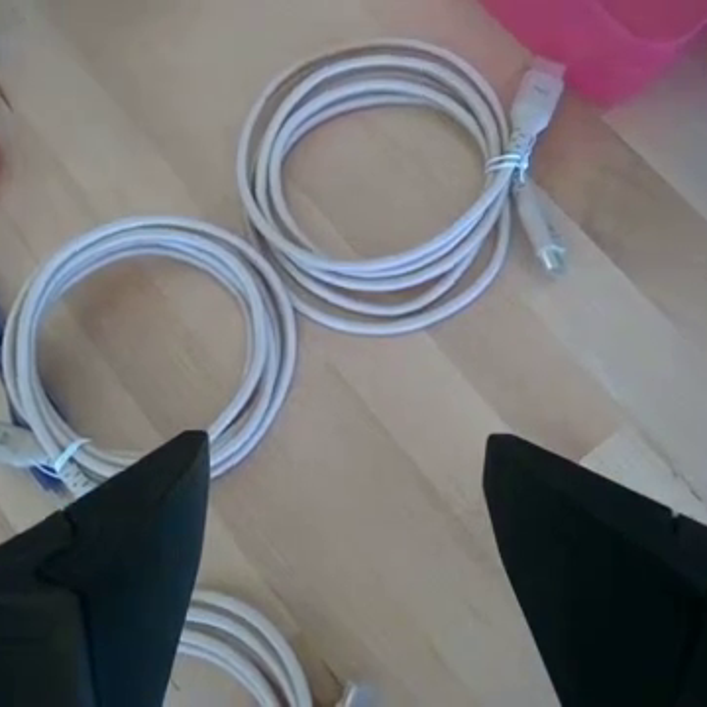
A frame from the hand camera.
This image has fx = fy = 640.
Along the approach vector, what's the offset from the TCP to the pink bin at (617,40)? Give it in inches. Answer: 8.3 in along the approach axis.
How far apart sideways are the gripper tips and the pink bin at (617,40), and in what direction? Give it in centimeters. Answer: Close to 13.0 cm to the right.
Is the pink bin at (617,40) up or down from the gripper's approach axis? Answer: It's up.
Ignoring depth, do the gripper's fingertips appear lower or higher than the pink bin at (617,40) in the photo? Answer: In the photo, the gripper's fingertips appear lower than the pink bin at (617,40).
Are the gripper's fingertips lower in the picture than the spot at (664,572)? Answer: No.
